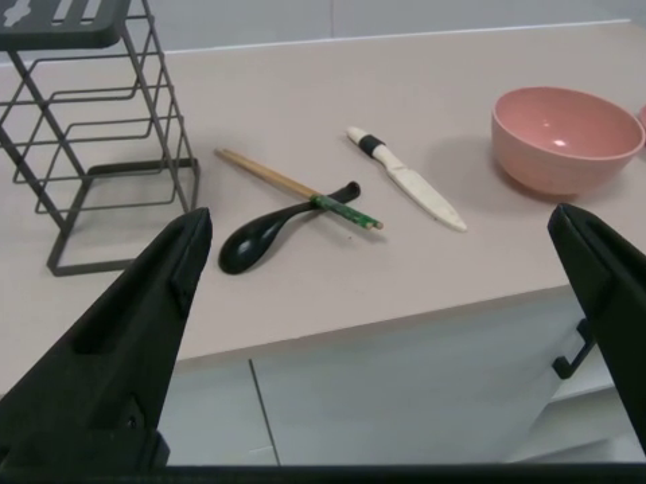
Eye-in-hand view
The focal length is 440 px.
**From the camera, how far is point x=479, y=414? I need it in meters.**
0.58 m.

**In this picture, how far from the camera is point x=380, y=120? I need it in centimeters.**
57 cm.

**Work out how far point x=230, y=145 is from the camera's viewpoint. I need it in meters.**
0.53 m.

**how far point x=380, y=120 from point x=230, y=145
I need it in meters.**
0.19 m.

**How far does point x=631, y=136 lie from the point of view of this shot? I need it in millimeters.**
423 mm.

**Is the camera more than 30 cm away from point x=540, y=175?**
Yes.

